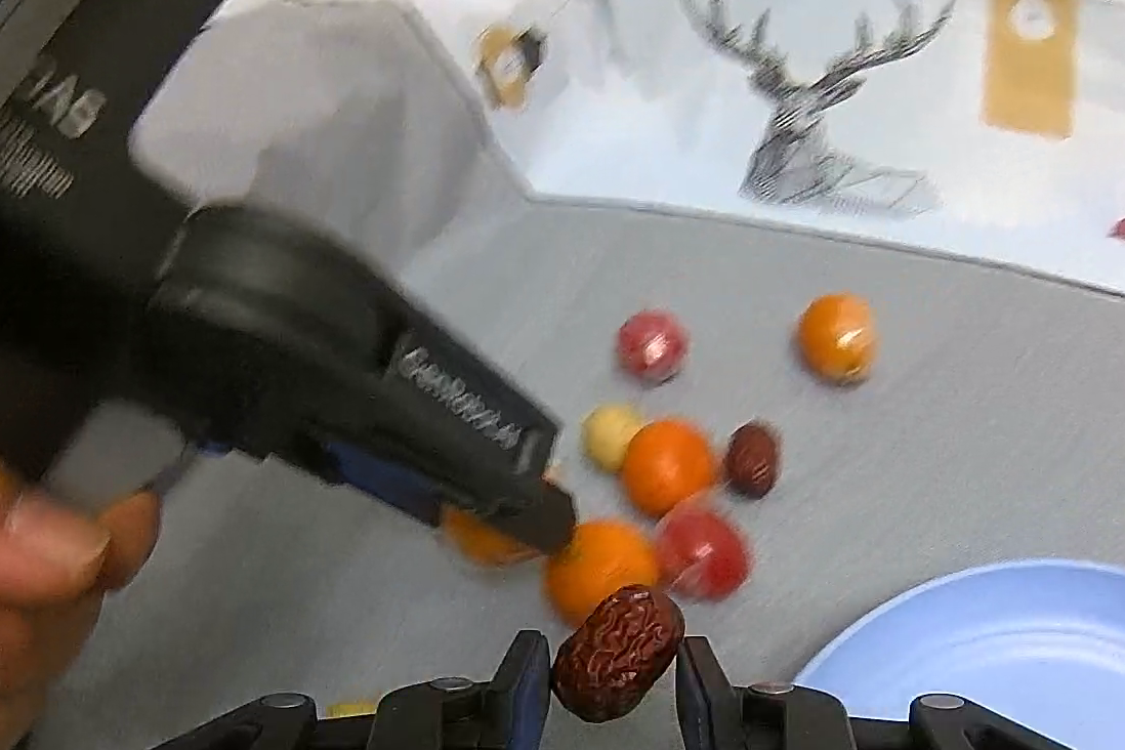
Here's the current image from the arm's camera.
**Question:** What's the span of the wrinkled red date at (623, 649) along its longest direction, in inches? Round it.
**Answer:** I'd guess 1 inch.

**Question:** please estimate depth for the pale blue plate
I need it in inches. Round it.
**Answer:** About 8 inches from the camera.

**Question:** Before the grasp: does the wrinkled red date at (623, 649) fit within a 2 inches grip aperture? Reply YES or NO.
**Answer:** YES

